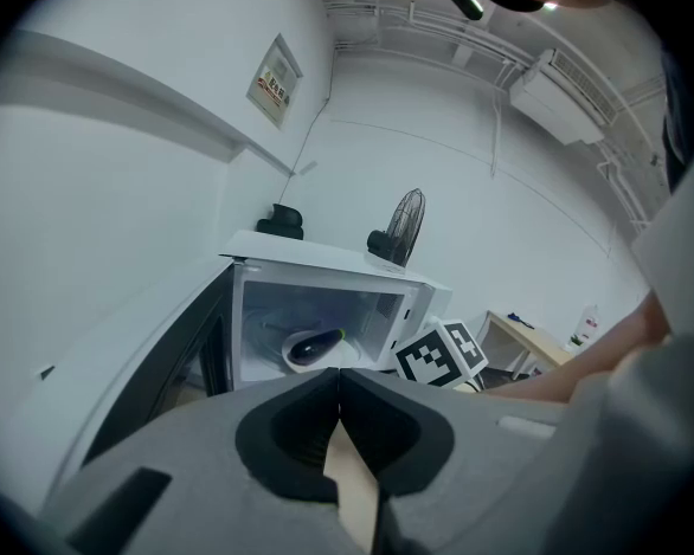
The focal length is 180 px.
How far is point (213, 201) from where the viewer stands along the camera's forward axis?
902 mm

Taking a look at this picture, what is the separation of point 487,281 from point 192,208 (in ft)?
8.07

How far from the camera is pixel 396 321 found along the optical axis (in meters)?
0.36

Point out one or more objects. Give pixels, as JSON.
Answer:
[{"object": "fan", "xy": [398, 226]}, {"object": "eggplant", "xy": [315, 341]}]

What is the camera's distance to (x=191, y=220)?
78.8 centimetres

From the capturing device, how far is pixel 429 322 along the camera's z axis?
36.1 cm

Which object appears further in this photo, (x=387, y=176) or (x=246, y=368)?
(x=387, y=176)

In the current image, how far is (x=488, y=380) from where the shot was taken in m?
1.62

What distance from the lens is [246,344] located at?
0.32m

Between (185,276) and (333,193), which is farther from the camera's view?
(333,193)

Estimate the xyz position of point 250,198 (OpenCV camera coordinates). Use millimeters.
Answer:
(-669, -561, 1100)

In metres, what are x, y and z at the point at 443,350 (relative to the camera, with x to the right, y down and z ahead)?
(0.097, 0.073, 0.160)

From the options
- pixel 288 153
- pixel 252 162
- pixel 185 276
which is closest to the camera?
pixel 185 276

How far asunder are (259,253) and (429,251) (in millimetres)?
1640

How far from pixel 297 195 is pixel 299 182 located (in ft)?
0.42

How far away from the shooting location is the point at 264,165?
109.8 cm

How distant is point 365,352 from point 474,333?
6.304ft

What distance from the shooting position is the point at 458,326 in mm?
186
